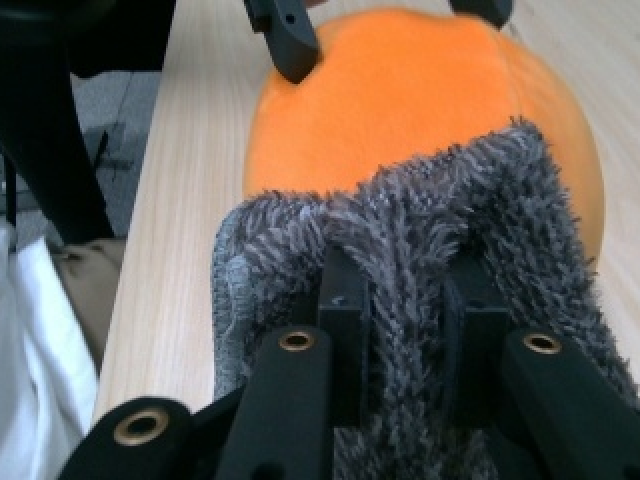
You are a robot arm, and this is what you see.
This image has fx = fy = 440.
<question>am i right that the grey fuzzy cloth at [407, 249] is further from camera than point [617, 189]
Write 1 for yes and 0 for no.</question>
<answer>0</answer>
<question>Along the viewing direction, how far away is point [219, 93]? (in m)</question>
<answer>Roughly 0.303 m.</answer>
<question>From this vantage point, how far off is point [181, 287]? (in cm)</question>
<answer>20.6 cm.</answer>
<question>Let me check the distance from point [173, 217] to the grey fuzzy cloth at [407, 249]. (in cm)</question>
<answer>That's roughly 18.2 cm.</answer>
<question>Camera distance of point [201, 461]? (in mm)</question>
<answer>Looks like 63 mm.</answer>
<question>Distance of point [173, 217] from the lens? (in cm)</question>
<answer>Depth: 23.5 cm.</answer>
